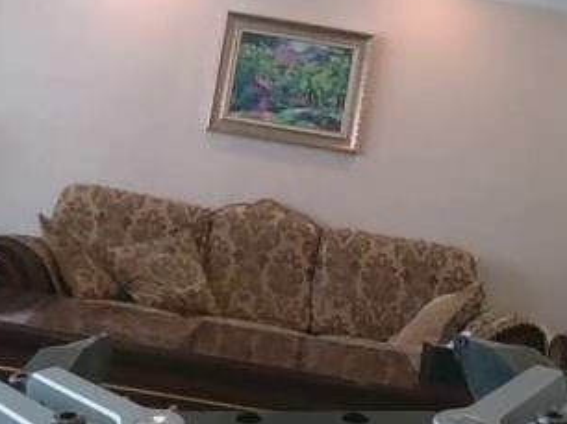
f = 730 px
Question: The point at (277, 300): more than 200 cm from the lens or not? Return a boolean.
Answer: true

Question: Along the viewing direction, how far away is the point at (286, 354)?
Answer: Around 188.5 cm.

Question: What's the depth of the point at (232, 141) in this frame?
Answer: Close to 380.4 cm.

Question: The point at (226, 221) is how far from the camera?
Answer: About 352.4 cm.

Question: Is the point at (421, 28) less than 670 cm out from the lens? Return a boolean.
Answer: true

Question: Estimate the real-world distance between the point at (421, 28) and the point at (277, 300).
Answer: Looks like 166.4 cm.

